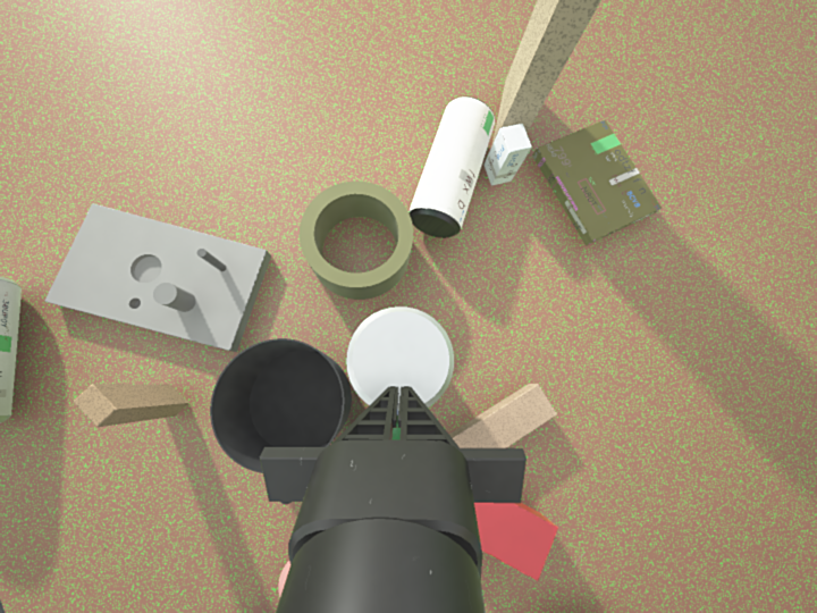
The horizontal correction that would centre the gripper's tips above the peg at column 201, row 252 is 20 cm.
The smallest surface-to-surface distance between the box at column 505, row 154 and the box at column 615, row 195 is 3 cm.
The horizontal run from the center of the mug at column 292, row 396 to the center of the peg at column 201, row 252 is 14 cm.
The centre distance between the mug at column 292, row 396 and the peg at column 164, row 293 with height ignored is 14 cm.
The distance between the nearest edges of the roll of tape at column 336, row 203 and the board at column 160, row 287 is 4 cm.
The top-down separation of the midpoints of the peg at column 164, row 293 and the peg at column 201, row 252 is 4 cm.
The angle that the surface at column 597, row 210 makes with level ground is 0 degrees.
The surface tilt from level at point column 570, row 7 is 90 degrees.
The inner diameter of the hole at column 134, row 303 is 1 cm.
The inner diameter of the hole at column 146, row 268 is 3 cm.
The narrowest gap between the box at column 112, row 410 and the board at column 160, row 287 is 4 cm.
